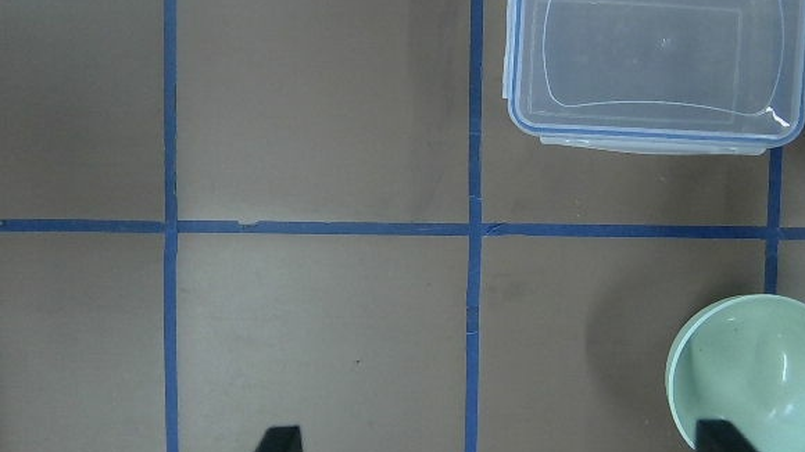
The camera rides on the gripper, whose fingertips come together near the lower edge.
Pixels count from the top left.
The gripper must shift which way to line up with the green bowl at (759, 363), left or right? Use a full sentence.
Relative to my fingers, the green bowl at (759, 363) is on my right.

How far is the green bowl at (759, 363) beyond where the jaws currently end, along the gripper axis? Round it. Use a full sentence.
Looking down the gripper's axis, the fingertips are behind the green bowl at (759, 363) by 0.35 m.

